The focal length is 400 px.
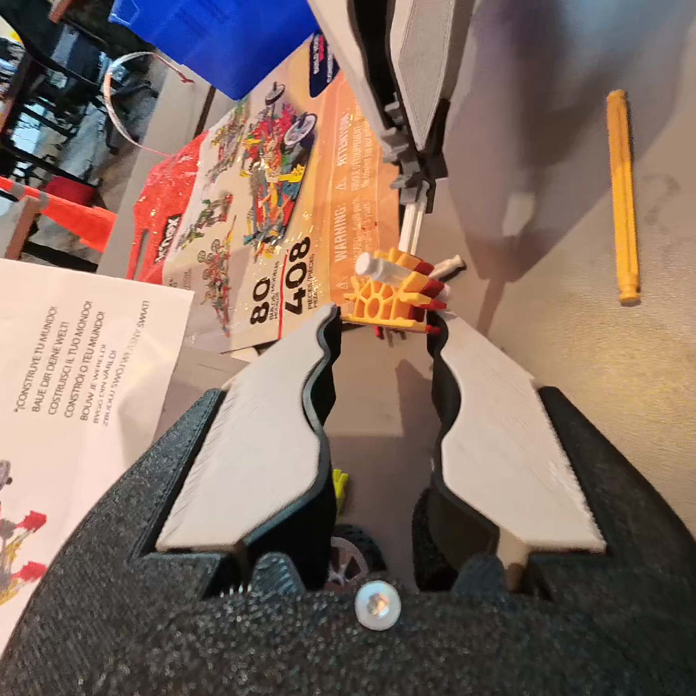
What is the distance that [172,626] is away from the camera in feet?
0.171

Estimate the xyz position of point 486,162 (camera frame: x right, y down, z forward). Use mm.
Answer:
(68, -88, 183)

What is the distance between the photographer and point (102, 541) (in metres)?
0.067

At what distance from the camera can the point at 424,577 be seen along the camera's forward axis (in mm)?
149

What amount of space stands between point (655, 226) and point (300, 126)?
0.776 feet

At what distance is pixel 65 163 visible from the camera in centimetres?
465.3

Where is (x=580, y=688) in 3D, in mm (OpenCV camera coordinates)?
(26, 37, 41)

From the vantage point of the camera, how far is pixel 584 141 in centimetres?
15.3

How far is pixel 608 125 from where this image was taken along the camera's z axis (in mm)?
144

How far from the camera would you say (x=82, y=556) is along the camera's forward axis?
65 millimetres

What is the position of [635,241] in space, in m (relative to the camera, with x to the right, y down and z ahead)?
(0.100, -0.037, 0.128)

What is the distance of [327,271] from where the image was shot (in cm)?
22.1

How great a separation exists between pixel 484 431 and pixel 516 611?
3.6 cm

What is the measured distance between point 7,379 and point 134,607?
0.243 feet

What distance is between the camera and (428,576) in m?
0.149
